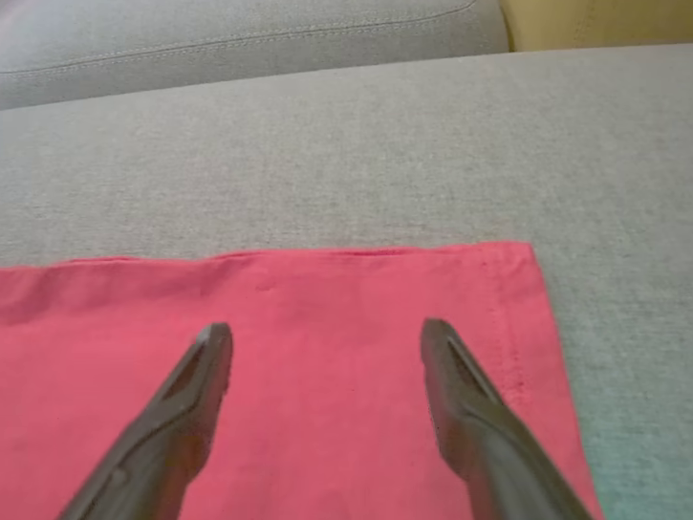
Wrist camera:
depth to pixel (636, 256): 163 mm
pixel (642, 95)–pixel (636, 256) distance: 123 mm
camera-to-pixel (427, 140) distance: 222 mm
